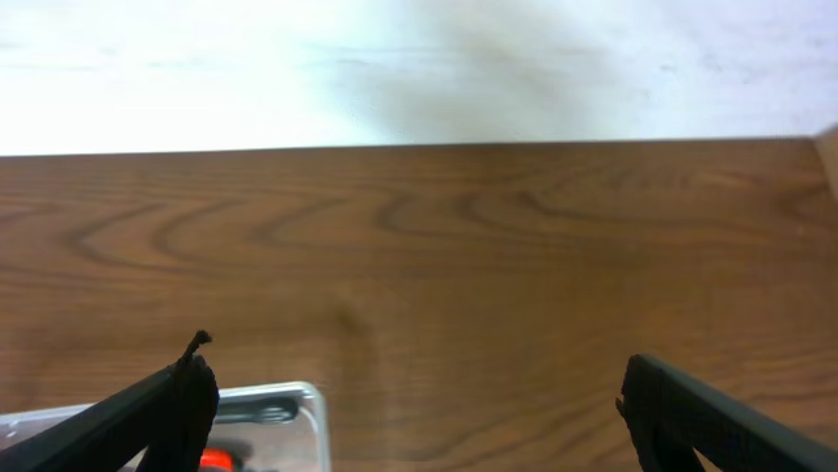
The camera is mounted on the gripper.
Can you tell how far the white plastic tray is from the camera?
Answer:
15.9 inches
